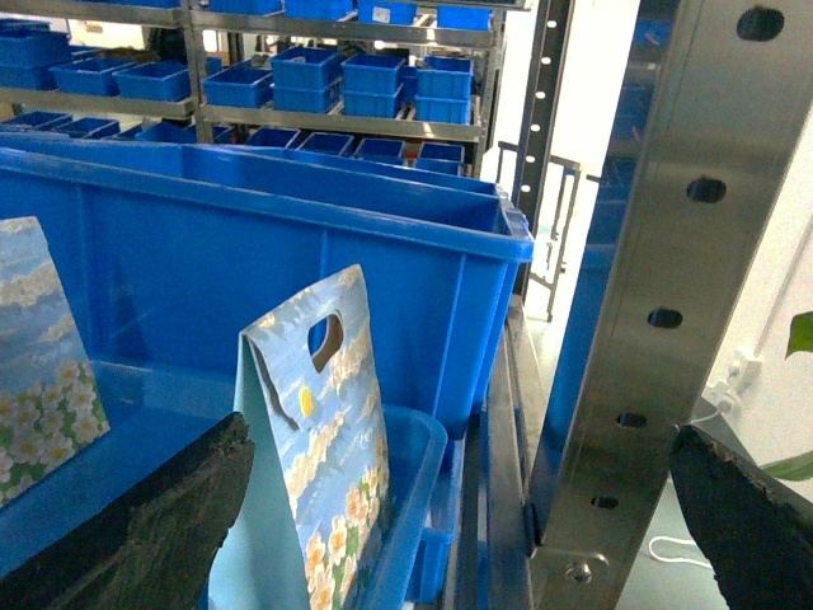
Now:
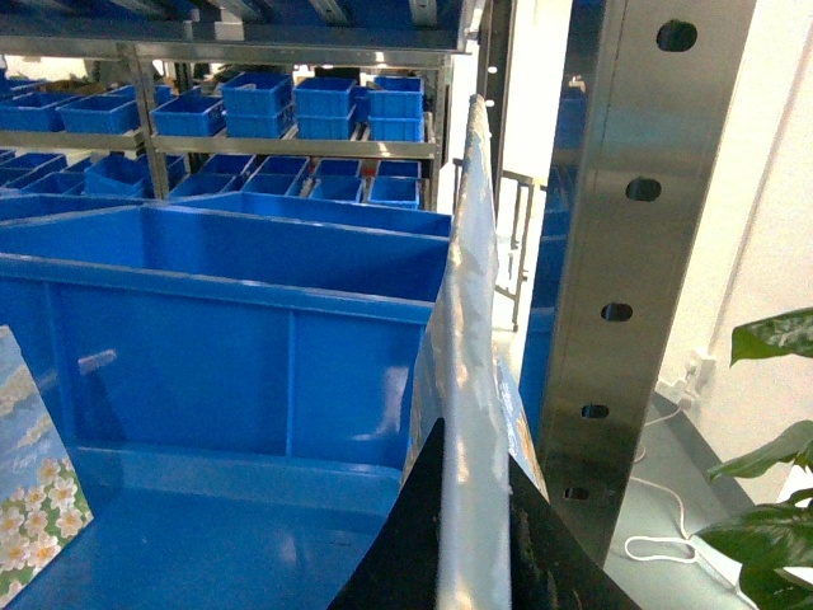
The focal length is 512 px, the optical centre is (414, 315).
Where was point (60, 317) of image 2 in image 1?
[91, 224]
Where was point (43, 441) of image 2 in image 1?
[65, 341]
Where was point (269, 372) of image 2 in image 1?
hidden
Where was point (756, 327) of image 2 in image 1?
out of view
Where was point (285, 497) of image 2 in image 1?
hidden
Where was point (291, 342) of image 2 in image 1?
[323, 264]
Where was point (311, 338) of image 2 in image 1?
[345, 261]
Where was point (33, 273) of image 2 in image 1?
[66, 175]
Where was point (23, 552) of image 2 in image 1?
[37, 448]
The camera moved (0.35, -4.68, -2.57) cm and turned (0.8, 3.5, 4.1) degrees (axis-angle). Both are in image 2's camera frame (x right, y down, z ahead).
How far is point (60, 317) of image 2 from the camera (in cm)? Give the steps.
Same point in image 1: (91, 224)
Lens distortion: small
Corrected for the turn = (91, 224) rotated by (-0.8, -3.5, -4.1) degrees = (40, 253)
Disparity in y = 253 − 317 = -64 px
Pixels from centre = 253 − 315 = -62 px
Depth = (focal length × move down − pixels from centre × move ahead) / disparity = (512 × (-4.68) − (-62) × (-2.57)) / (-64) = (-2396.16 − 159.34) / (-64) = -2555.5 / (-64) = 39.9 cm
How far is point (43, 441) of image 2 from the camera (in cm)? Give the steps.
Same point in image 1: (65, 341)
Lens distortion: small
Corrected for the turn = (65, 341) rotated by (-0.8, -3.5, -4.1) degrees = (20, 377)
Disparity in y = 377 − 441 = -64 px
Pixels from centre = 377 − 315 = 62 px
Depth = (focal length × move down − pixels from centre × move ahead) / disparity = (512 × (-4.68) − 62 × (-2.57)) / (-64) = (-2396.16 − (-159.34)) / (-64) = -2236.82 / (-64) = 35.0 cm
